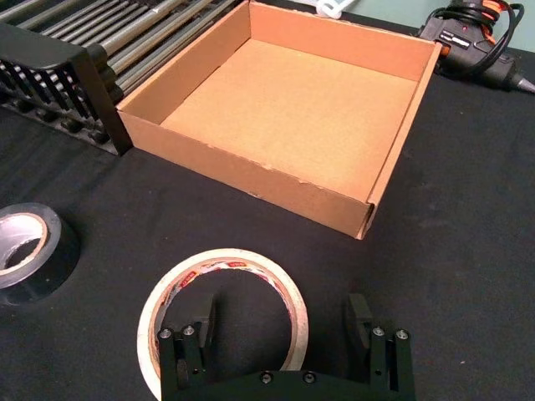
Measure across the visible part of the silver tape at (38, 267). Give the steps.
Real span ≈ 6.0 cm
Edge pixels: (40, 204), (40, 298)
Span in pixels = 298 − 204 = 94 px
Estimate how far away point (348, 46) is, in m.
0.323
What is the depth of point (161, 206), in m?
0.237
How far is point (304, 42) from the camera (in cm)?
34.3
